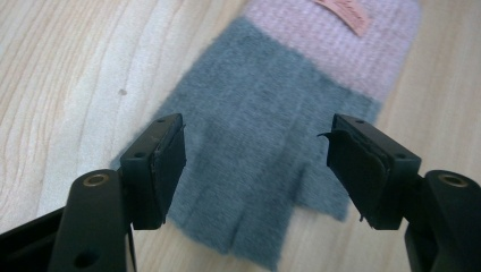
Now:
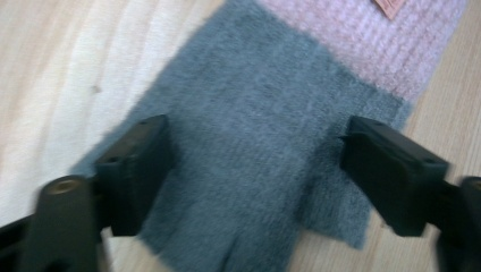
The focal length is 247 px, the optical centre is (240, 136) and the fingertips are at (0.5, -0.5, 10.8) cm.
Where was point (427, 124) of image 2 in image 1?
[397, 120]
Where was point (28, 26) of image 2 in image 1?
[68, 41]
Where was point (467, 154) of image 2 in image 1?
[431, 146]
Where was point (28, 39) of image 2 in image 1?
[68, 52]
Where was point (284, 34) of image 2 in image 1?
[277, 50]
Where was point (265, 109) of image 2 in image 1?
[263, 110]
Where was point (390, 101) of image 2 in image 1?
[363, 100]
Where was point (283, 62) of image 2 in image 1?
[276, 73]
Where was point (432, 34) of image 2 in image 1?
[393, 47]
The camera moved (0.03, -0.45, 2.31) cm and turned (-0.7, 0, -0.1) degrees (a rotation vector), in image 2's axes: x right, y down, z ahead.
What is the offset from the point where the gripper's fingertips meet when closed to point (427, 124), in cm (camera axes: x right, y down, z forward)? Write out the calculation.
Same point in image 1: (397, 120)
Lens distortion: small
With the camera's turn undone = (397, 120) rotated by (0.7, 0, 0.1) degrees = (397, 117)
Shift in x = 397 - 427 = -30 px
Pixels from centre = 397 - 240 = 157 px
Depth = (focal length * move right - pixels from centre * move ahead) / shift = (247 * 0.03 - 157 * 2.31) / (-30) = (7.41 - 362.67) / (-30) = -355.26 / (-30) = 11.8 cm
Right of the camera = (x - centre x) * depth / focal length = (427 - 240) * 11.8 / 247 = 8.9 cm
Down from the camera = (y - centre y) * depth / focal length = (124 - 136) * 11.8 / 247 = -0.6 cm
Offset = (right, down, depth) - fingertips = (8.9, -0.6, 11.8) - (0.5, -0.5, 10.8) = (8.4, -0.1, 1.0) cm
If I closed now, would that point be between the fingertips? no
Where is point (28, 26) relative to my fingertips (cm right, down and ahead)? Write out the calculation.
Same point in image 1: (68, 41)
Lens distortion: small
With the camera's turn undone = (68, 41) rotated by (0.7, 0, 0.1) degrees = (67, 37)
Shift in x = 67 - 28 = 39 px
Pixels from centre = 67 - 240 = -173 px
Depth = (focal length * move right - pixels from centre * move ahead) / shift = (247 * 0.03 - (-173) * 2.31) / 39 = (7.41 - (-399.63)) / 39 = 407.04 / 39 = 10.4 cm
Right of the camera = (x - centre x) * depth / focal length = (28 - 240) * 10.4 / 247 = -8.9 cm
Down from the camera = (y - centre y) * depth / focal length = (26 - 136) * 10.4 / 247 = -4.6 cm
Offset = (right, down, depth) - fingertips = (-8.9, -4.6, 10.4) - (0.5, -0.5, 10.8) = (-9.4, -4.1, -0.4) cm
If I closed now, would that point be between the fingertips? no
